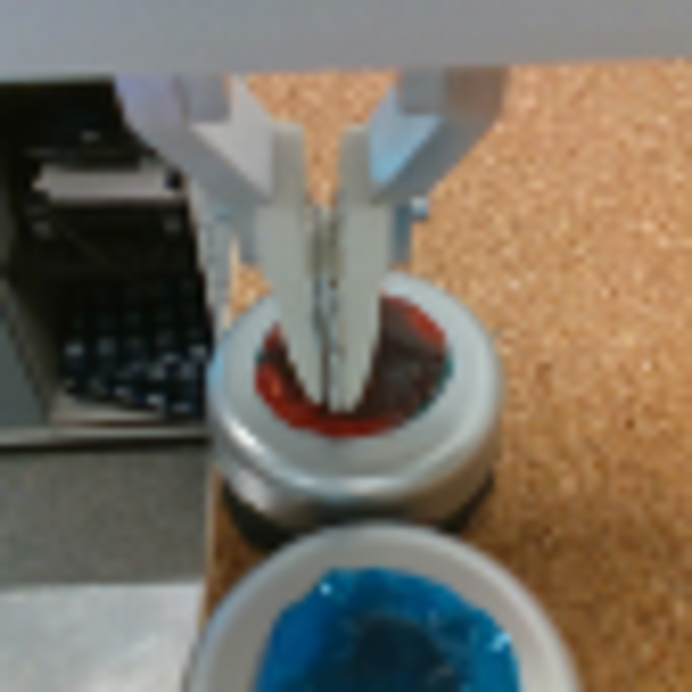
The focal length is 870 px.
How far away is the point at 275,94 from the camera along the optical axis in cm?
33.6

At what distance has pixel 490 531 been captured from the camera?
0.204 metres

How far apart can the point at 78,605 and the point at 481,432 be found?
554mm

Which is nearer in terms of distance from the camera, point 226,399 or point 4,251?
point 226,399

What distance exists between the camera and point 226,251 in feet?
3.679

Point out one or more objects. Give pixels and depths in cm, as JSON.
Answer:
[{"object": "small round blue disc", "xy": [399, 630], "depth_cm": 14.2}, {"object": "red light lamp", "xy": [399, 399], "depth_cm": 18.0}]

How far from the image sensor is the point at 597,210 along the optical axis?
28.5cm

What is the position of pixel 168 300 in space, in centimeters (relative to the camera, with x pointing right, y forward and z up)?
(-40.7, 190.4, 10.3)

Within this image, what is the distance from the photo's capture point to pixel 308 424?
0.177 meters

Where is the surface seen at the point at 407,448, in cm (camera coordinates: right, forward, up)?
(1.1, 17.5, -2.1)

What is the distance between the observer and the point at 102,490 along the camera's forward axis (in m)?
1.763

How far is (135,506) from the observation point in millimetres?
1735

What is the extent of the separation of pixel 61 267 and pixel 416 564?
1623 millimetres

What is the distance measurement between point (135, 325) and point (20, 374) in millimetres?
294

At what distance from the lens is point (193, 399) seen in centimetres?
173.0

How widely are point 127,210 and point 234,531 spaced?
4.975 feet

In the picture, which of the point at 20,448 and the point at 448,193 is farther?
the point at 20,448

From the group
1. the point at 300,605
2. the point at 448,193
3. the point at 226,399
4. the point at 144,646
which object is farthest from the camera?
the point at 144,646
